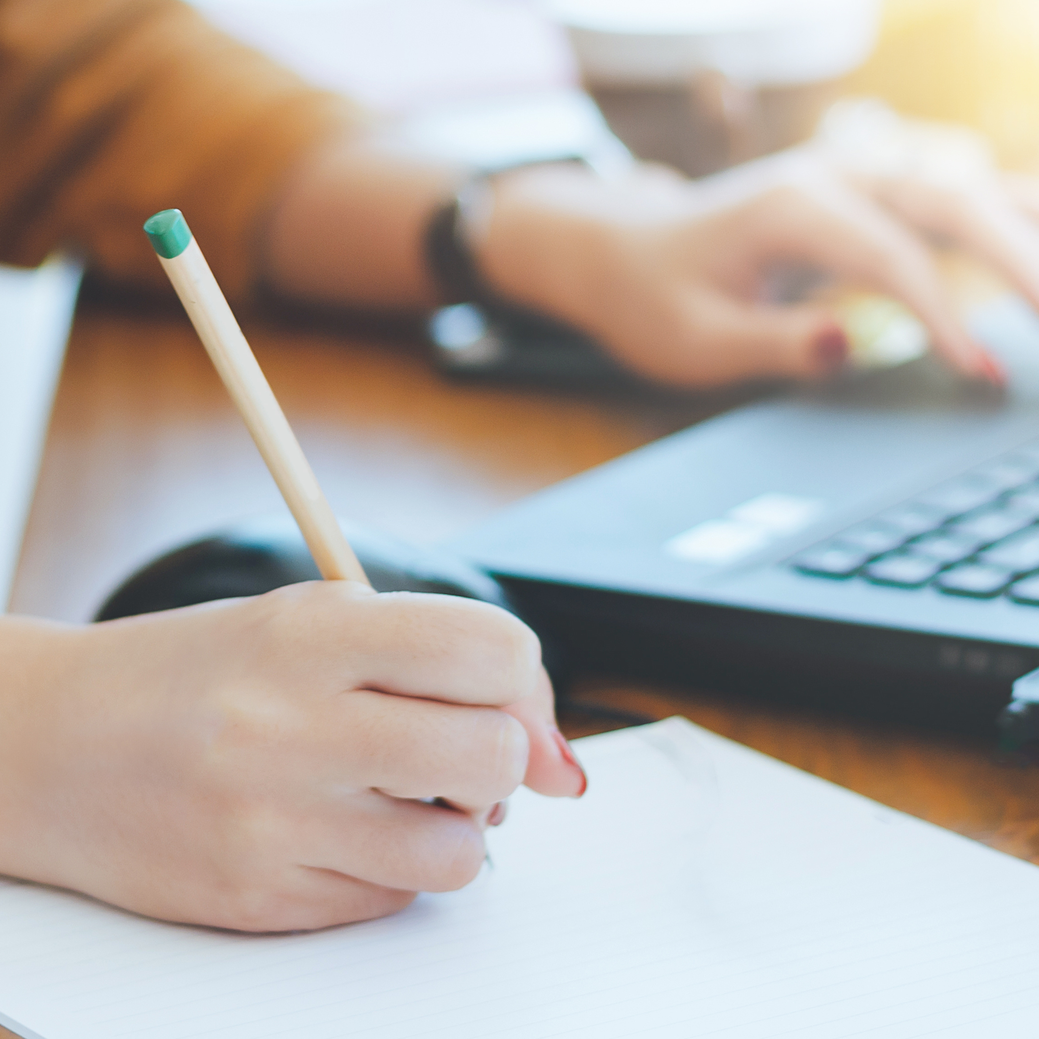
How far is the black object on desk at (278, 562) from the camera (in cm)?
112.9
